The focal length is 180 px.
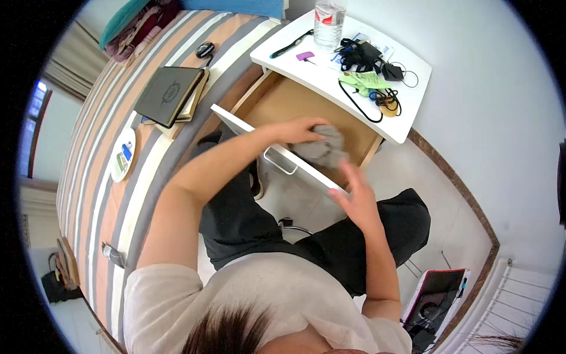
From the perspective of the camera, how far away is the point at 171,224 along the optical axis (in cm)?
22.3

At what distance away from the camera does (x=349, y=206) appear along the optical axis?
13.41 inches

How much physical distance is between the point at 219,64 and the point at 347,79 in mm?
397

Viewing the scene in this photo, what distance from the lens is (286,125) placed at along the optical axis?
0.342m

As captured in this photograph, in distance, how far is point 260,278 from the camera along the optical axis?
0.223 meters

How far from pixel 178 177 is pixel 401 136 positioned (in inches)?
18.74

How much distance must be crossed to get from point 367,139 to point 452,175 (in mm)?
740

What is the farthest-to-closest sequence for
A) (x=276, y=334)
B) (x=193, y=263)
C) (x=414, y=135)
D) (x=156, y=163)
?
(x=414, y=135) > (x=156, y=163) > (x=193, y=263) > (x=276, y=334)

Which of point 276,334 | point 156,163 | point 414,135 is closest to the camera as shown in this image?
point 276,334

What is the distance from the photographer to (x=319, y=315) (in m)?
0.200

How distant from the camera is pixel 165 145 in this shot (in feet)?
1.414

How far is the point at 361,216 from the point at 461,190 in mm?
1014

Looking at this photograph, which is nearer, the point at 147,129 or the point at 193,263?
the point at 193,263

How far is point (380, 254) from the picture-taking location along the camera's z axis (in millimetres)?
328

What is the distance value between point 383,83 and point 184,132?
56.5 centimetres

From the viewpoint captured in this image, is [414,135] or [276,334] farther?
[414,135]

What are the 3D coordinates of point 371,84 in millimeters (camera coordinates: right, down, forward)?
(180, -234, 353)

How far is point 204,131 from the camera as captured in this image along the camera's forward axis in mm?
486

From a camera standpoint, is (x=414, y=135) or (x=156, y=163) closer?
(x=156, y=163)

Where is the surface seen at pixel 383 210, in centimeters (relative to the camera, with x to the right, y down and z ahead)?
(21.4, 6.7, 40.3)

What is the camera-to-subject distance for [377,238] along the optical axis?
331 mm

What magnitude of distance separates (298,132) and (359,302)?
0.449m

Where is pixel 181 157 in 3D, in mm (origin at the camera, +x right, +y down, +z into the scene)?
(-344, -78, 459)
